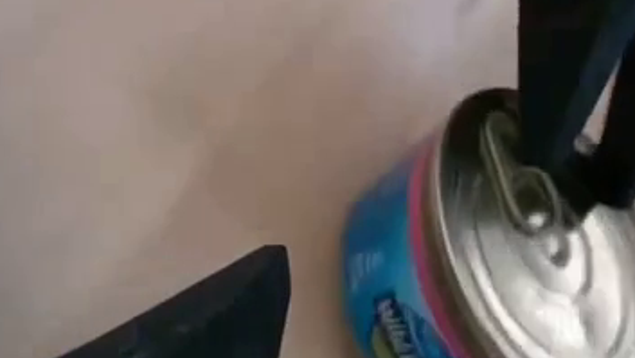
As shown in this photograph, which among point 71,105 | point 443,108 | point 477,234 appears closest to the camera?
point 477,234

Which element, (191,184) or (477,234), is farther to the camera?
(191,184)

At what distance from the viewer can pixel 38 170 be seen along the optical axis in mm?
132

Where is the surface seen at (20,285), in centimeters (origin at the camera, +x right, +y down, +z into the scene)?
(-5.7, 2.1, 12.2)

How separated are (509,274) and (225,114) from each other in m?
0.083

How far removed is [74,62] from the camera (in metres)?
0.145

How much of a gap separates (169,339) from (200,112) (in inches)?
3.57

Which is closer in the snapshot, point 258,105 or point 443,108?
point 258,105

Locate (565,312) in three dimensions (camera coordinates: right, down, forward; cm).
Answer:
(5.4, 2.9, 11.9)

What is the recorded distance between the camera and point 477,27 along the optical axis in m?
0.220

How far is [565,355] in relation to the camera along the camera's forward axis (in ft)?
0.374

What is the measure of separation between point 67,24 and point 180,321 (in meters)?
0.099

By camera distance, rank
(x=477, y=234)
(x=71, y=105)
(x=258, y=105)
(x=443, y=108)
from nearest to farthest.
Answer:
1. (x=477, y=234)
2. (x=71, y=105)
3. (x=258, y=105)
4. (x=443, y=108)

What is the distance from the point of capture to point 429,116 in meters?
0.190

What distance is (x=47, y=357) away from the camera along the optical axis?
0.119m

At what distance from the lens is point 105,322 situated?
126 mm

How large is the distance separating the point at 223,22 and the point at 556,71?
3.61 inches

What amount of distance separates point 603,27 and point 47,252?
0.434 feet

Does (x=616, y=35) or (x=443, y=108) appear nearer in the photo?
(x=616, y=35)

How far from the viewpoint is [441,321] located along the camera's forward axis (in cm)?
11.6

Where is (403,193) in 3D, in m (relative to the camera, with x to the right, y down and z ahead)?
(0.020, 0.003, 0.131)

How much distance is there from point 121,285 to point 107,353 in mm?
64

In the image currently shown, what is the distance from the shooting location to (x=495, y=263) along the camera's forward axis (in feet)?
0.382
